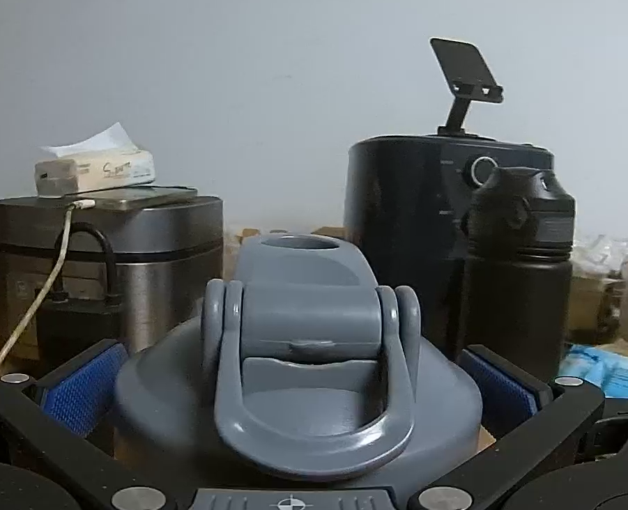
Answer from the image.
### Depth comparison between pixel column 588, row 302 and pixel column 1, row 260: which is farther?
pixel column 588, row 302

### Pixel column 449, row 180 and pixel column 1, row 260: distance, in cm? Number only.
49.3

### Estimate the distance between the camera and pixel column 516, row 259. In cm, please. Number only.
29.9

### distance from pixel column 516, row 259 to pixel column 323, row 166, in cm? Number only.
72.8

### Say the depth of pixel column 323, row 166. In cm, please. Number only.
99.8

### Let me know the depth of pixel column 37, row 61. In cm, please. Number only.
94.6

### Is pixel column 237, row 223 in excess of 50 centimeters from the lens?
yes

### Using depth, how far is pixel column 37, row 61 from pixel column 588, row 302, in cm? Number only.
114.6

